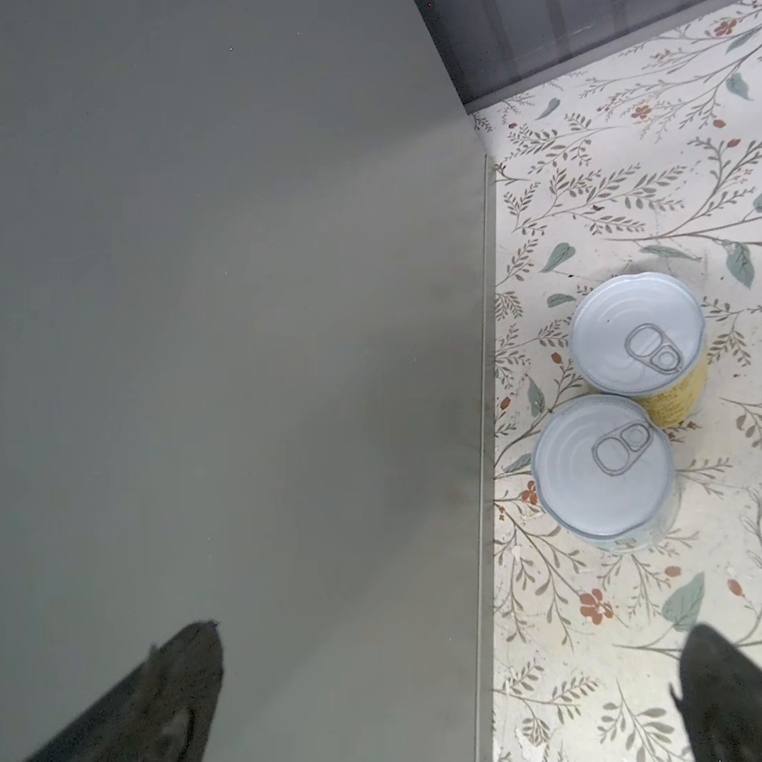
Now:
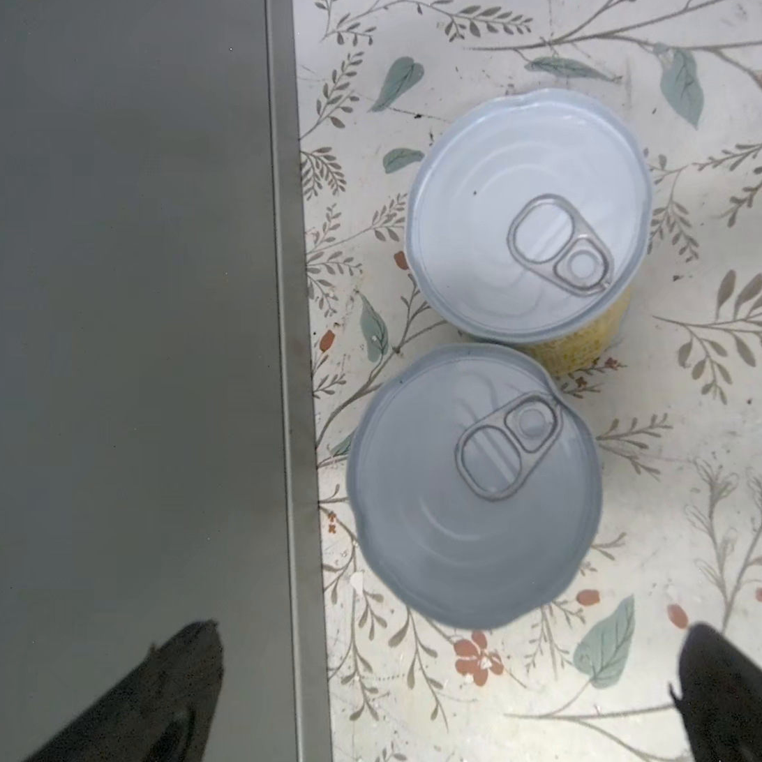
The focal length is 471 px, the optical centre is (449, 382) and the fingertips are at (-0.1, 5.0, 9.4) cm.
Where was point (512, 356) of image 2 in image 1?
[625, 402]
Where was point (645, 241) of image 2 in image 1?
[704, 349]
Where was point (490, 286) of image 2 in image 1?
[614, 367]
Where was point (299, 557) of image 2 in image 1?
[483, 533]
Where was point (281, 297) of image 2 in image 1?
[483, 374]
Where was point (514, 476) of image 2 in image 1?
[625, 463]
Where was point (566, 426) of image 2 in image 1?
[655, 439]
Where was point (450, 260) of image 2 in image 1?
[593, 354]
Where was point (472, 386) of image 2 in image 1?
[602, 416]
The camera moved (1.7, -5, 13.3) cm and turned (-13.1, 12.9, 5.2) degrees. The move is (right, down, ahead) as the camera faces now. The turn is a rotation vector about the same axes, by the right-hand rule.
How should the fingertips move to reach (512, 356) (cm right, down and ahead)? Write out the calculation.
Same point in image 1: (625, 402)
Lens distortion: small, but non-square pixels can throw off triangulation
Estimated depth ≈ 13.6 cm
Right of the camera = (x - centre x) · depth / focal length = (512 - 449) · 13.6 / 471 = 1.8 cm
Down from the camera = (y - centre y) · depth / focal length = (356 - 382) · 13.6 / 471 = -0.8 cm
From the fingertips = (right, down, depth) - fingertips = (1.8, -0.8, 13.6) - (-0.1, 5.0, 9.4) = (1.9, -5.8, 4.2) cm
Between the fingers? no
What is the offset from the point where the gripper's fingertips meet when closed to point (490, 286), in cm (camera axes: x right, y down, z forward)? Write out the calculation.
Same point in image 1: (614, 367)
Lens distortion: small, but non-square pixels can throw off triangulation
Estimated depth ≈ 14.3 cm
Right of the camera ≈ 1.3 cm
Down from the camera ≈ -2.7 cm
From the fingertips = (right, down, depth) - fingertips = (1.3, -2.7, 14.3) - (-0.1, 5.0, 9.4) = (1.4, -7.7, 4.9) cm
Between the fingers? no
